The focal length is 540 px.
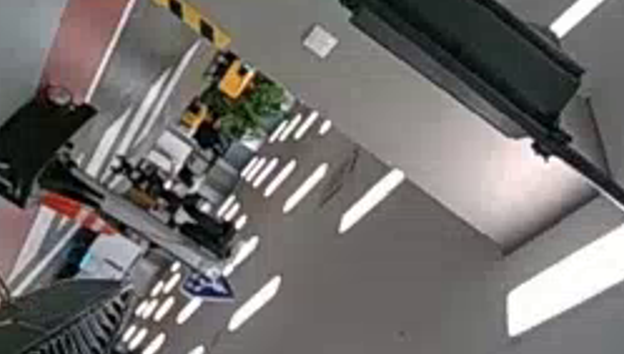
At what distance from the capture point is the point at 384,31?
1.713 metres

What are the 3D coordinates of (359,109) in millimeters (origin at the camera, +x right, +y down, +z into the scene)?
(241, -343, 2707)

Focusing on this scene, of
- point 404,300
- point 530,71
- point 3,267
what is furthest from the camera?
point 3,267

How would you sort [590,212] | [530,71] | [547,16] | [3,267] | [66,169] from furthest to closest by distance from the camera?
[3,267] → [547,16] → [66,169] → [590,212] → [530,71]

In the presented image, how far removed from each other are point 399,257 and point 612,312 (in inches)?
84.09

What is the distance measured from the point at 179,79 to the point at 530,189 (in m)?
5.666

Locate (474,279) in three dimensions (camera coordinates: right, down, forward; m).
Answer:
(0.942, 0.590, 3.152)

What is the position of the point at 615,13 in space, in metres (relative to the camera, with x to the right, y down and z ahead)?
(2.052, -1.100, 3.498)

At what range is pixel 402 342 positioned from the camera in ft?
11.286

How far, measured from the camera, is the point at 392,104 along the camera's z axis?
2630mm

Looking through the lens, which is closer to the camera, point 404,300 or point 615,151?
point 615,151

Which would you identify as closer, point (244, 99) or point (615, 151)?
point (615, 151)

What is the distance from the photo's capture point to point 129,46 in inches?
166.19

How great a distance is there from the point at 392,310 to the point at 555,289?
150.5cm

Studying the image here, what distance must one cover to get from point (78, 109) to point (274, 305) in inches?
135.05

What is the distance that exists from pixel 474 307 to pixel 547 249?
0.525 m

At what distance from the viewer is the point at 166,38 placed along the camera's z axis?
17.013 feet

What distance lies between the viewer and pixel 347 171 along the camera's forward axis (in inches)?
263.88

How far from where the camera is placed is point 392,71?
8.265ft

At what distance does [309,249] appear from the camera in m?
6.205

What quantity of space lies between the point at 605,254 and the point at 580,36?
205.6 centimetres

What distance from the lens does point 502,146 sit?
259.7 centimetres
